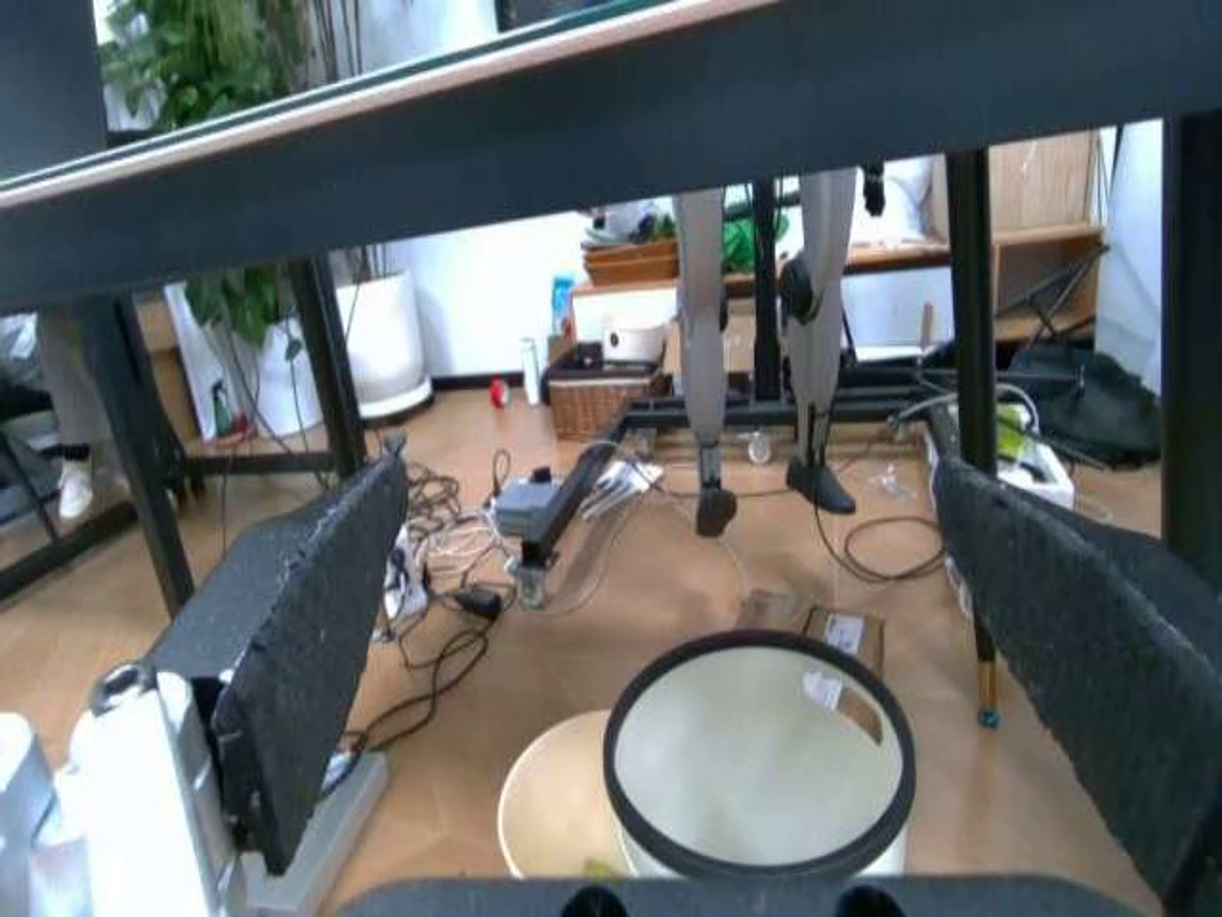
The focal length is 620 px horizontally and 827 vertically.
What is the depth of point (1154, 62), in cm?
16.8
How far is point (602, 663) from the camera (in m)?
1.307
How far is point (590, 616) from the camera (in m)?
1.450
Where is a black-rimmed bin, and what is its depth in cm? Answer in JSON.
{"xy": [762, 757], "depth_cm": 58.5}
